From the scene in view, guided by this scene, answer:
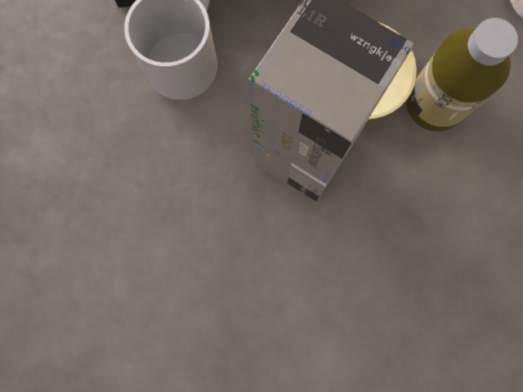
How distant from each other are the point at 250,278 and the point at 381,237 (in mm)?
124

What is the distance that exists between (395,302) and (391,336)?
0.098 feet

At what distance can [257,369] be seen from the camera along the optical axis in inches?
17.67

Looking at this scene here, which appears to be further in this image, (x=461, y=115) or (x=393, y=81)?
(x=393, y=81)

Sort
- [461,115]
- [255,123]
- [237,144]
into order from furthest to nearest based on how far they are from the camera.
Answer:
[237,144], [461,115], [255,123]

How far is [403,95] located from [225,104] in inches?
6.46

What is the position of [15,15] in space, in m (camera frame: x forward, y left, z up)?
(0.509, 0.243, 0.178)

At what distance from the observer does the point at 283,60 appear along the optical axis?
0.944 ft

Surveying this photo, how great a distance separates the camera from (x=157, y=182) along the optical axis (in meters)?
0.478

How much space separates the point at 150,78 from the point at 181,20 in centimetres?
6.4

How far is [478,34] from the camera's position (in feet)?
1.190

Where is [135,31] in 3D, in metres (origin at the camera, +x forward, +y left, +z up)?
(0.444, 0.109, 0.142)

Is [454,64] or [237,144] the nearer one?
[454,64]

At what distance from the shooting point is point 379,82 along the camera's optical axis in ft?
0.935

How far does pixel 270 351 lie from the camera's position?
0.451 meters

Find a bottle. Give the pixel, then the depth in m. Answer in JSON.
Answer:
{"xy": [462, 74], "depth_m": 0.387}

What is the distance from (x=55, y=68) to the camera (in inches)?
19.64

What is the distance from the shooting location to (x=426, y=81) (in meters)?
0.428
